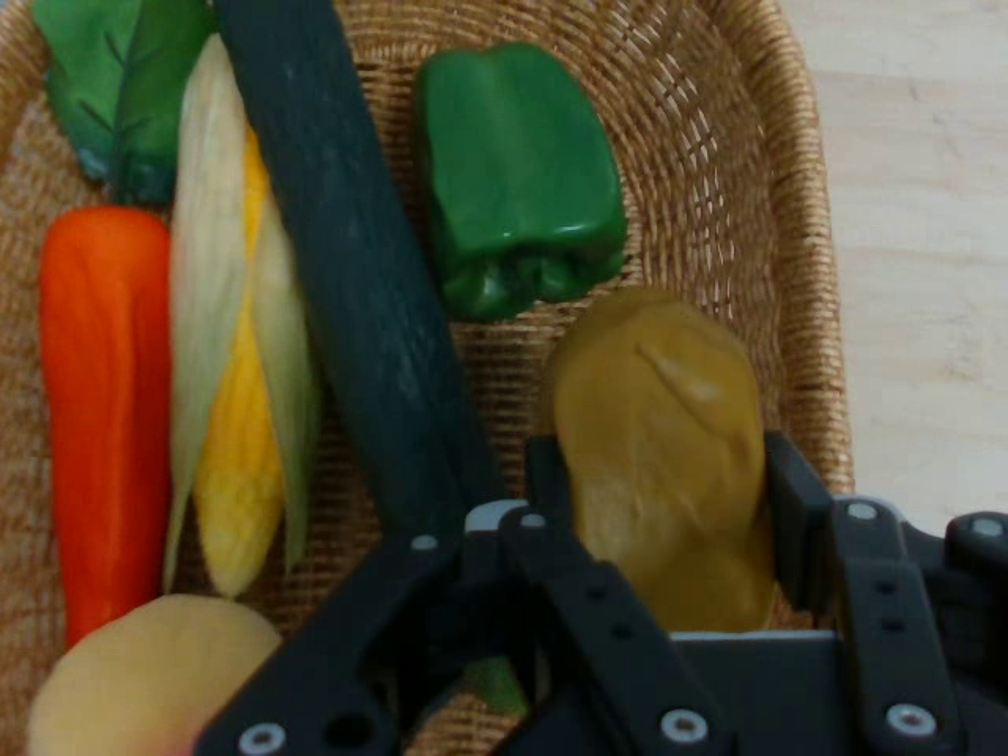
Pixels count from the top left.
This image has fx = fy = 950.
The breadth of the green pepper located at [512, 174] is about 5.9 centimeters.
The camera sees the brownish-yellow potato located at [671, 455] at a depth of 18.1 centimeters.
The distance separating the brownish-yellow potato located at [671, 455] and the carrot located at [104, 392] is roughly 19.1 centimeters.
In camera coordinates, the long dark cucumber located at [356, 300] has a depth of 27.1 centimeters.
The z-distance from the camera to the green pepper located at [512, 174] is 28.5 centimeters.
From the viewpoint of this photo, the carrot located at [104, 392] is 29.3 centimeters away.
